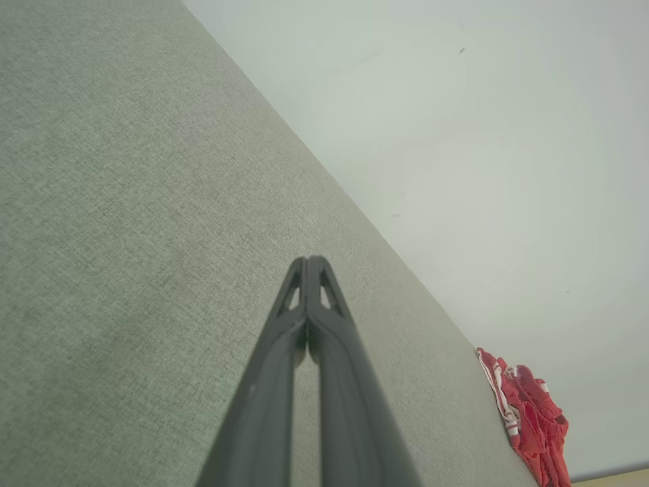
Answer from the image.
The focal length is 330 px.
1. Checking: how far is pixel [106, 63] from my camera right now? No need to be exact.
22 centimetres
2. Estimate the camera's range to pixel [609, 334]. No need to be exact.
83 centimetres
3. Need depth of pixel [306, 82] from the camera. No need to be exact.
59 centimetres
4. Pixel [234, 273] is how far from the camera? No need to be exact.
21 centimetres
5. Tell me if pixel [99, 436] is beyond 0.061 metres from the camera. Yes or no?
yes
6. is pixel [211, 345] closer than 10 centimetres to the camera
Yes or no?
no
